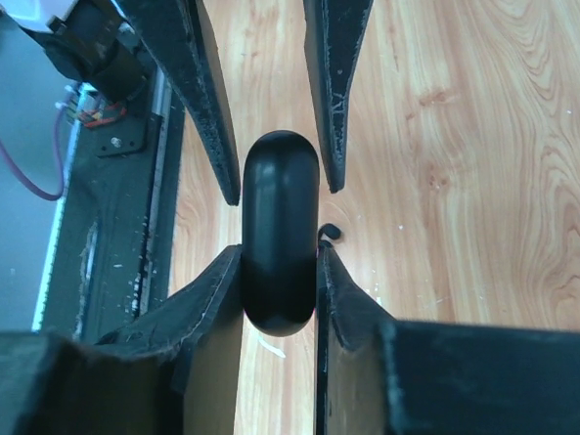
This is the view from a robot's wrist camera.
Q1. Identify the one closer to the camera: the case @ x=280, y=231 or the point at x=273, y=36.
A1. The case @ x=280, y=231

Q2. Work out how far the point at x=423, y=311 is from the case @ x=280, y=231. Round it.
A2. 27 cm

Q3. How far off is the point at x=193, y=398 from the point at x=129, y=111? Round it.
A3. 51 cm

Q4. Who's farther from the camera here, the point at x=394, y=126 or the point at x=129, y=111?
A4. The point at x=129, y=111

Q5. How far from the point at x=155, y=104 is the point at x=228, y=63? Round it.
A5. 11 cm

